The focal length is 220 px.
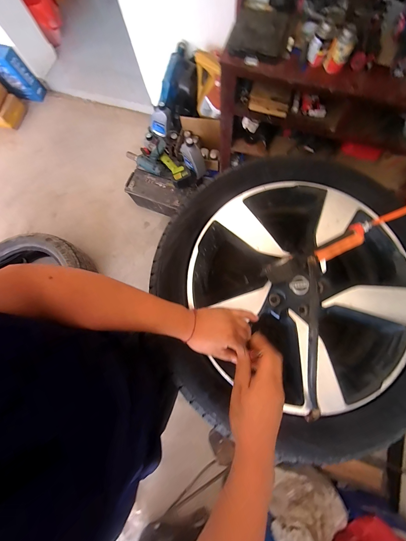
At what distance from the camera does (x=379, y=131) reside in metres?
0.875

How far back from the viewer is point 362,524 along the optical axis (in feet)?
3.138

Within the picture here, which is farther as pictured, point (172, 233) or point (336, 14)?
point (336, 14)

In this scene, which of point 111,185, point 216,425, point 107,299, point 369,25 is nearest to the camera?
point 107,299

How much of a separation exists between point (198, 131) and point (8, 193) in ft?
4.990

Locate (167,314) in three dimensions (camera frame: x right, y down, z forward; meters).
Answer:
(-0.059, 0.074, 0.392)

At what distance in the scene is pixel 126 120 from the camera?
5.428ft

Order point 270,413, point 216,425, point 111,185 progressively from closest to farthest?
1. point 270,413
2. point 216,425
3. point 111,185

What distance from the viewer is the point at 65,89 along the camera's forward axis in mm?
1729

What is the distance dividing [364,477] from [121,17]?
3256 millimetres

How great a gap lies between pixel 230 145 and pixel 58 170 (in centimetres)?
135.1

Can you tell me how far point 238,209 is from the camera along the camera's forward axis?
0.502 metres

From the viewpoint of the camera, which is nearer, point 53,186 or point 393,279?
point 393,279

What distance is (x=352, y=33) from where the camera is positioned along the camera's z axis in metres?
0.607

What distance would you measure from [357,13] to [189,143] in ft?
2.595

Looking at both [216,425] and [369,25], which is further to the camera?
[369,25]

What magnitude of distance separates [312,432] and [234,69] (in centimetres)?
110.1

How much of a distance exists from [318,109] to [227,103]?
39.4 cm

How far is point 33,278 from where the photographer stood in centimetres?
29.3

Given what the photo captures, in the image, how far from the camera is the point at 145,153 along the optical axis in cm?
129.7

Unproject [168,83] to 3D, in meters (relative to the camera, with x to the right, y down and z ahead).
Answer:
(-0.176, -0.994, 1.099)

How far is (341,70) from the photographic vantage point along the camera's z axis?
691 millimetres

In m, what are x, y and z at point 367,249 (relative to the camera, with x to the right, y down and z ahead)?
(0.394, -0.053, 0.496)
